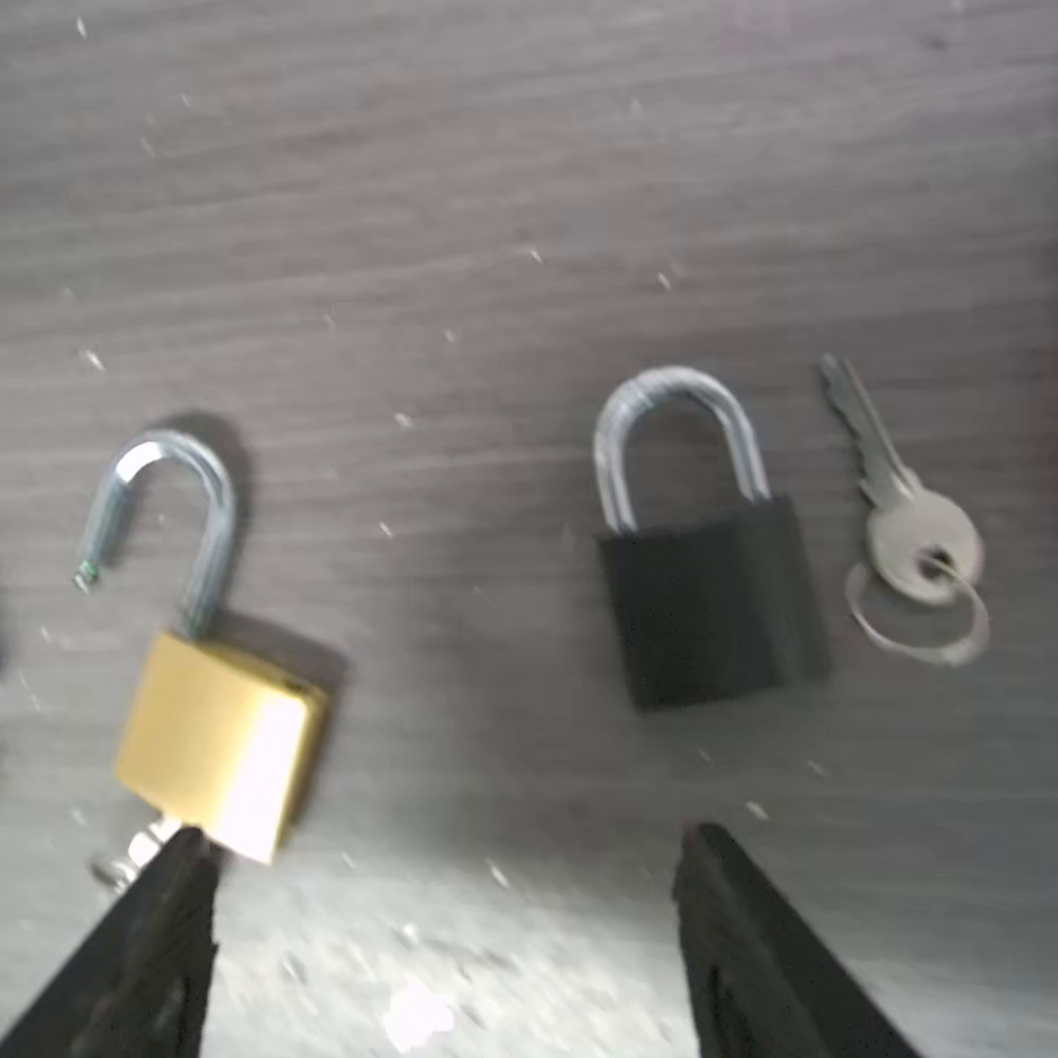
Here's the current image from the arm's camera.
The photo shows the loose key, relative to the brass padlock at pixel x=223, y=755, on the right.
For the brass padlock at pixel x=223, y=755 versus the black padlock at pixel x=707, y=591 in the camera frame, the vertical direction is down.
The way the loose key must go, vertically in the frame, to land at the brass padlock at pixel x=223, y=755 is down.
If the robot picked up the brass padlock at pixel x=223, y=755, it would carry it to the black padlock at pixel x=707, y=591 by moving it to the right in the frame.
